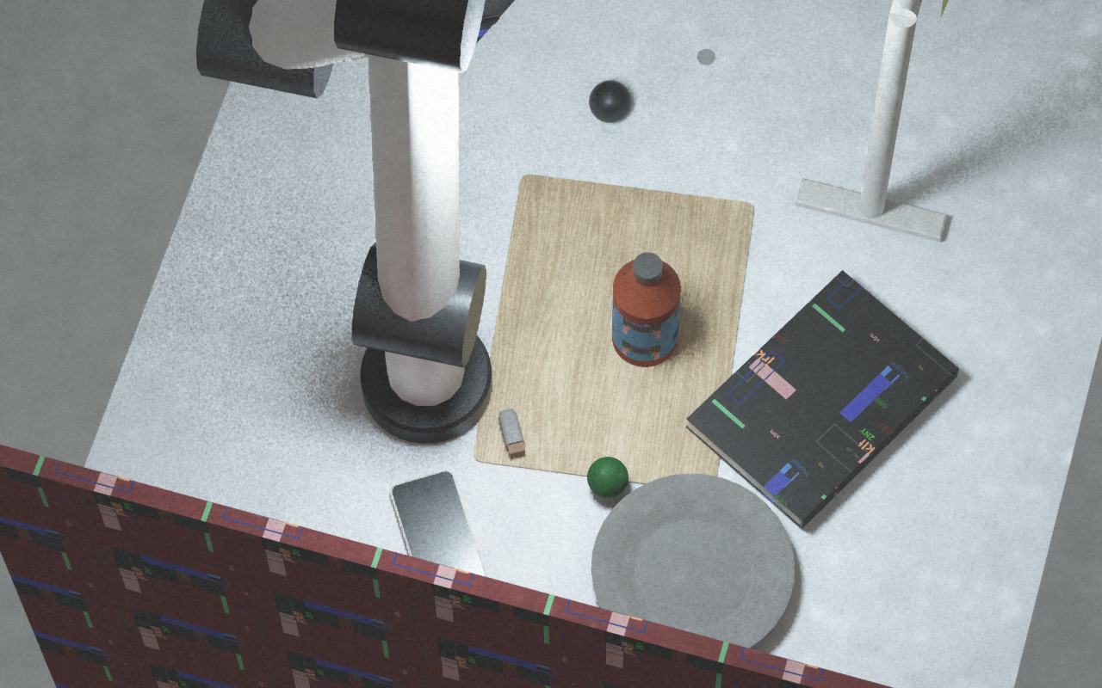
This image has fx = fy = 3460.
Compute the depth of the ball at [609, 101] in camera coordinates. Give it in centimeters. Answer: 373 centimeters
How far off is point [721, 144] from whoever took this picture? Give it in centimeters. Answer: 375 centimeters
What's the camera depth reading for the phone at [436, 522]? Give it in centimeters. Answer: 356 centimeters
